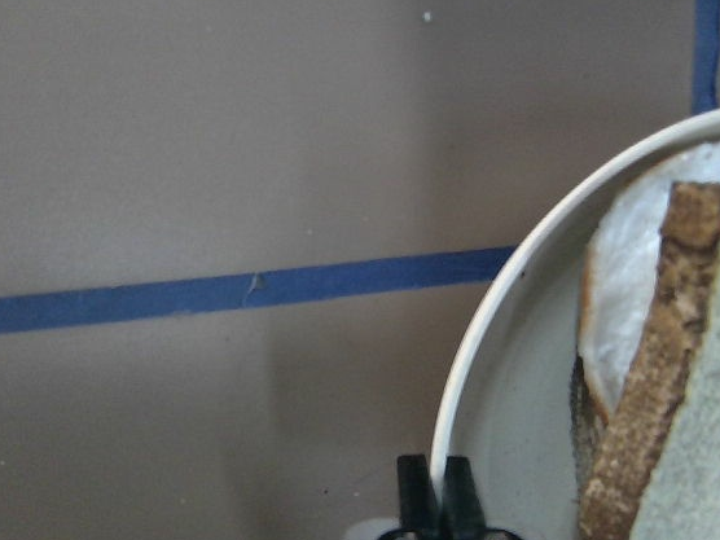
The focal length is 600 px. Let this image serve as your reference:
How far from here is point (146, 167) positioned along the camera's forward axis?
164 mm

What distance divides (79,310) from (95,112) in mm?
53

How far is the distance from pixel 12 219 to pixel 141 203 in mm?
33

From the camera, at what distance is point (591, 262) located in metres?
0.156

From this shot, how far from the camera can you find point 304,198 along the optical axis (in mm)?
170

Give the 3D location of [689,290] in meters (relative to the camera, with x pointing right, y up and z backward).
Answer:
(0.071, -0.004, -0.127)

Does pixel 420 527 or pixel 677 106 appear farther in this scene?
pixel 677 106

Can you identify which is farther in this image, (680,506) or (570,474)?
(570,474)

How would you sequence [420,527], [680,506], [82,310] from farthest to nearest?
[82,310], [680,506], [420,527]

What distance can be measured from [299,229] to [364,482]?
81 millimetres

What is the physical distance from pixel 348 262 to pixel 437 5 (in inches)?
2.96

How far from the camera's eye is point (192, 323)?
17.2cm

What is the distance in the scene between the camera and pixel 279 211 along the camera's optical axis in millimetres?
170

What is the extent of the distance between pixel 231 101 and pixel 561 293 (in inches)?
4.17

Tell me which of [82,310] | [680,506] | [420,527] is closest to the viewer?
[420,527]

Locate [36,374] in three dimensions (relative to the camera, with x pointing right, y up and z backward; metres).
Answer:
(-0.089, -0.029, -0.169)

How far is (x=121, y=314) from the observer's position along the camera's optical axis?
0.555 ft

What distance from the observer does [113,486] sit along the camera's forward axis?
0.176 meters

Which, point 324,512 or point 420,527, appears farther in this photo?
point 324,512

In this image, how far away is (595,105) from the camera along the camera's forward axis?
176 mm

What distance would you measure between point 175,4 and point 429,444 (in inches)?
5.69

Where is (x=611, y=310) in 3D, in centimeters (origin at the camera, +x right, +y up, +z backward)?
(6.4, -1.0, -14.9)

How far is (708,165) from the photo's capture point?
167 millimetres
